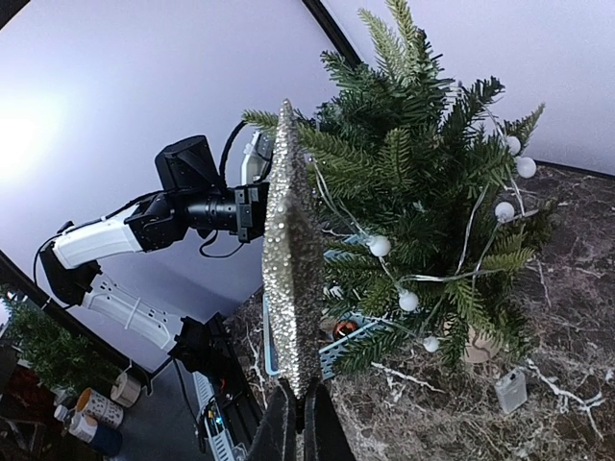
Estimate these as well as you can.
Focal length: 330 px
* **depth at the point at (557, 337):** 12.4 inches.
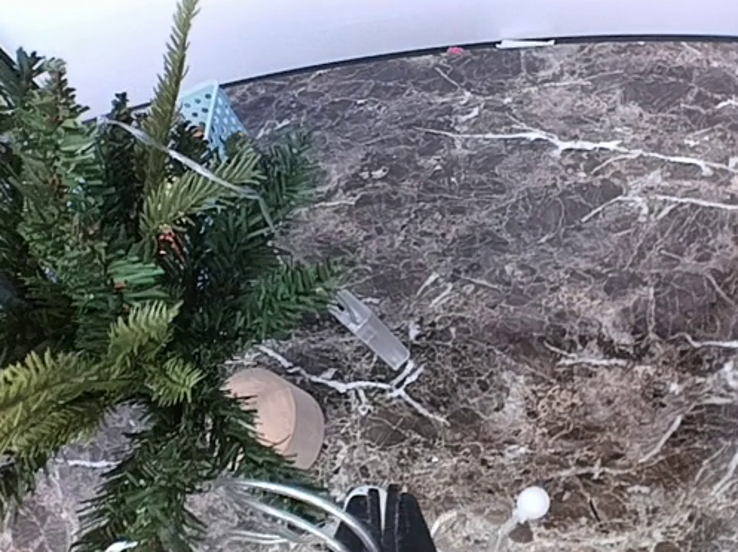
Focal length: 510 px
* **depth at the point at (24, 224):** 5.9 inches.
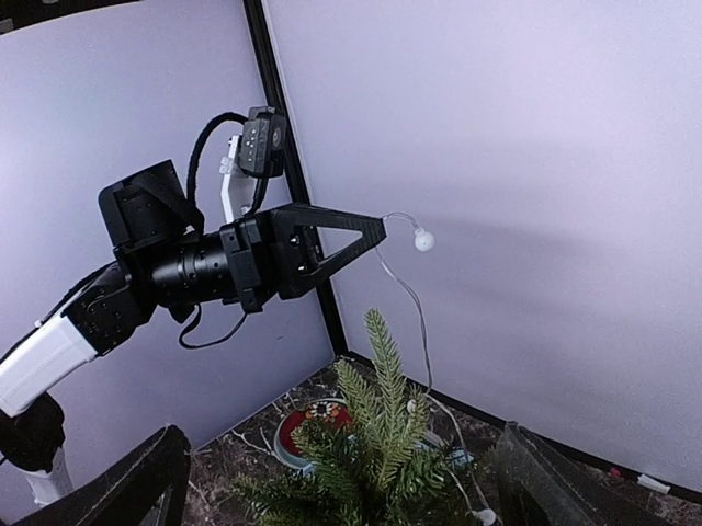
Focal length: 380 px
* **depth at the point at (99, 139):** 22.4 inches.
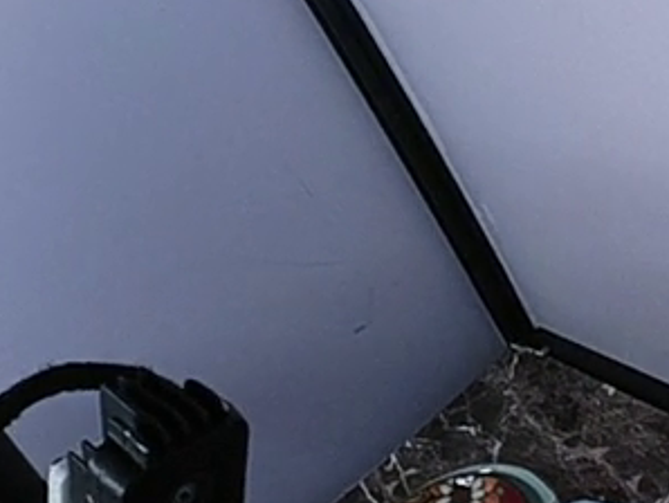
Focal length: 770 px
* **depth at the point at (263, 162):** 28.7 inches.
